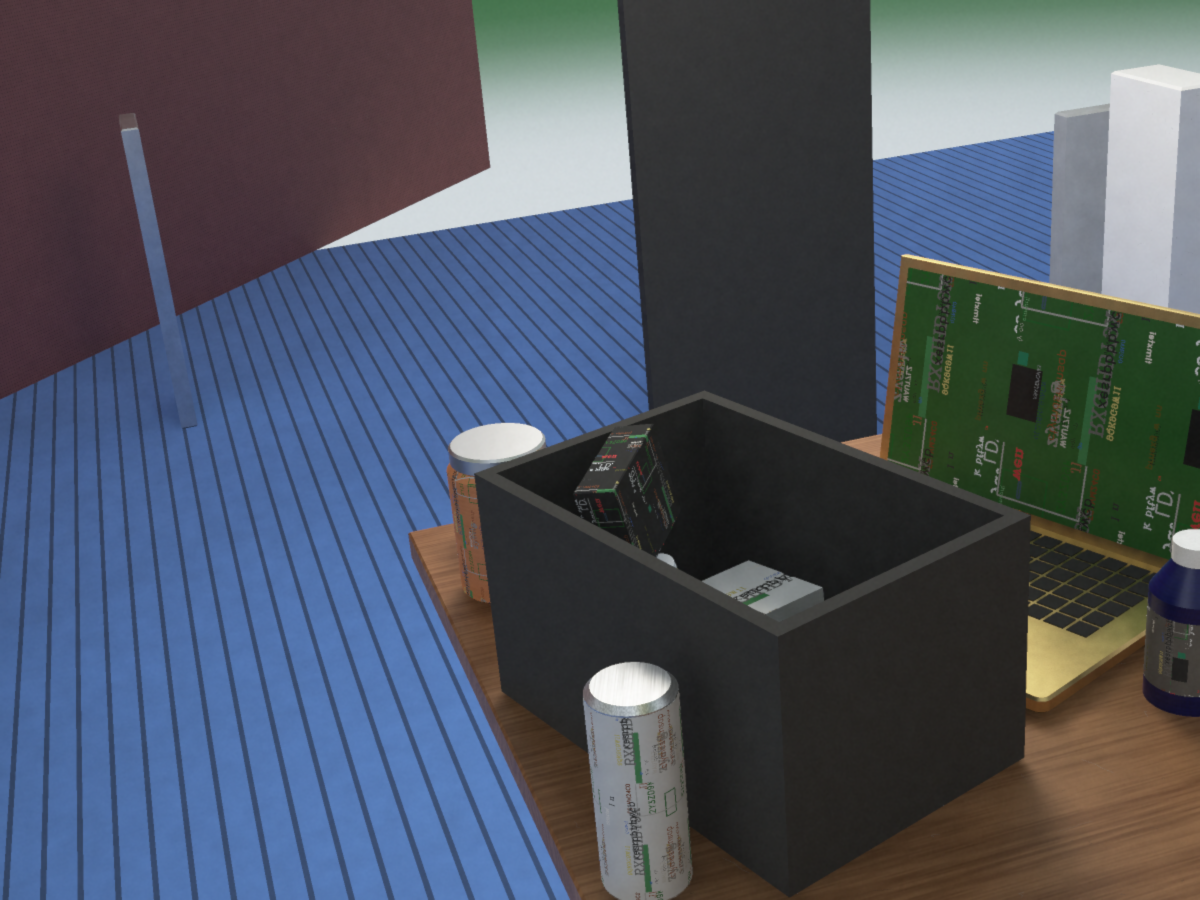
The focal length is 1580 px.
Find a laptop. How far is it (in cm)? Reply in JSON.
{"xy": [1054, 442], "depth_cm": 123.4}
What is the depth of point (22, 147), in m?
4.379
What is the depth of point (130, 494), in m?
3.721
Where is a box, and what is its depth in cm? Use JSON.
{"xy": [630, 489], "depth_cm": 102.7}
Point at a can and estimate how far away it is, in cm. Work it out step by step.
Position in the image: (638, 781)
Endpoints: (592, 785), (685, 778)
Apparent size = √((685 - 592)² + (785 - 778)²) = 93 px
Actual size ≈ 5.2 cm
Distance from the camera = focal length · actual size / apparent size = 1580 · 5.2 / 93 = 88.3 cm
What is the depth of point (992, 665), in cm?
94.9
